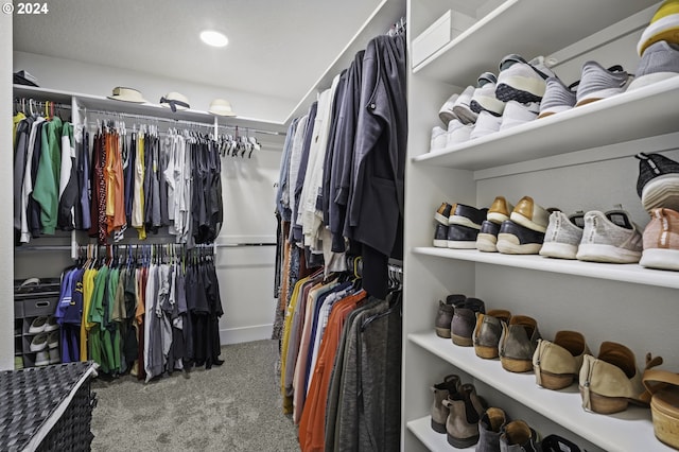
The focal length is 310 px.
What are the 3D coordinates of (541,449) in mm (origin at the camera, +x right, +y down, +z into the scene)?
(578, 639, 885)

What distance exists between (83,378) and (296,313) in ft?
3.14

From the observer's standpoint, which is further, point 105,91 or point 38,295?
point 105,91

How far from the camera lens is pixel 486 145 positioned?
89cm

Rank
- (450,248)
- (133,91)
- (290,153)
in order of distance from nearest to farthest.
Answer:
(450,248), (290,153), (133,91)

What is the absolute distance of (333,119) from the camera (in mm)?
1318

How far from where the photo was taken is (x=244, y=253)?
3.05m

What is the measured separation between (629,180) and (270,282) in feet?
9.35

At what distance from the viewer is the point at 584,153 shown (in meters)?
0.93

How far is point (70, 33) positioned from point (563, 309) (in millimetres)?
3138

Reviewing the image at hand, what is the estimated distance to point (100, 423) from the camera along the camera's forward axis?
1763mm

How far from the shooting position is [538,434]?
1039mm

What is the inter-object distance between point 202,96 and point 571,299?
10.2 feet

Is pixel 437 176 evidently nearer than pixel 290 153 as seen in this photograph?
Yes

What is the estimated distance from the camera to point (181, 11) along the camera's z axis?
1.83m

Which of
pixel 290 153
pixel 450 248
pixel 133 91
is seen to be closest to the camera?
pixel 450 248

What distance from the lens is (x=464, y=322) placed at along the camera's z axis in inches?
41.6

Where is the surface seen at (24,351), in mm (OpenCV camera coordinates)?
(-2083, 833, 2049)

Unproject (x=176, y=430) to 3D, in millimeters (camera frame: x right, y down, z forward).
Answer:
(-903, 1133, 1716)

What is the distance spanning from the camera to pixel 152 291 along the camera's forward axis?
7.59 feet

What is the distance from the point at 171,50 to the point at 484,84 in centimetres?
228

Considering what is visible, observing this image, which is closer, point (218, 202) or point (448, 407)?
point (448, 407)

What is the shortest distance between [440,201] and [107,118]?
276 centimetres
